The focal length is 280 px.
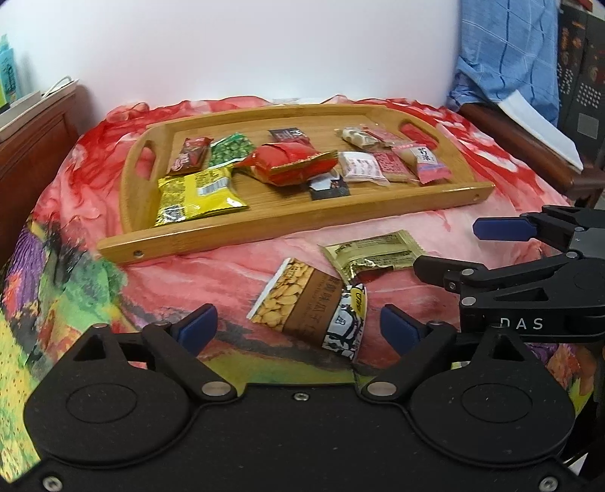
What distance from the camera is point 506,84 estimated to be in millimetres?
553

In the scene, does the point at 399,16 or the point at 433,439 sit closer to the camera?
the point at 433,439

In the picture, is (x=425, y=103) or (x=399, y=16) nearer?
(x=399, y=16)

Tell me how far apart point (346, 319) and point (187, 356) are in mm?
108

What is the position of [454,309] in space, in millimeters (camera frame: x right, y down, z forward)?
(114, 52, 183)

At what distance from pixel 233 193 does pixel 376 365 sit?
164 millimetres

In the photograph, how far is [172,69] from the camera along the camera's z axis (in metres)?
0.497

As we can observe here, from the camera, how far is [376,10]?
492 mm

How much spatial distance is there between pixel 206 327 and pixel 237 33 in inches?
24.00

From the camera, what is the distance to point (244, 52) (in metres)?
0.517

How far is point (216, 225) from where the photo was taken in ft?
0.630

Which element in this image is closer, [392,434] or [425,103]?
[392,434]

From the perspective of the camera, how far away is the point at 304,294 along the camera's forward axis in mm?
176

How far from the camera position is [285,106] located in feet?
1.310

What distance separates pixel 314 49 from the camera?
21.48 inches

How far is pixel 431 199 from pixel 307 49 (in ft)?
1.678

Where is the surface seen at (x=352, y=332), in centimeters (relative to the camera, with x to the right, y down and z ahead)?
(3.1, 5.5, 15.9)

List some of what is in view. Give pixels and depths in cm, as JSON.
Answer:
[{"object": "blue checked cloth", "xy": [506, 57], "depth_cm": 52.1}, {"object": "bamboo tray", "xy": [295, 227], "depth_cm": 21.6}, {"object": "brown peanut packet", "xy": [298, 302], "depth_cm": 17.2}, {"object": "gold packet", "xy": [372, 253], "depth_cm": 20.4}]
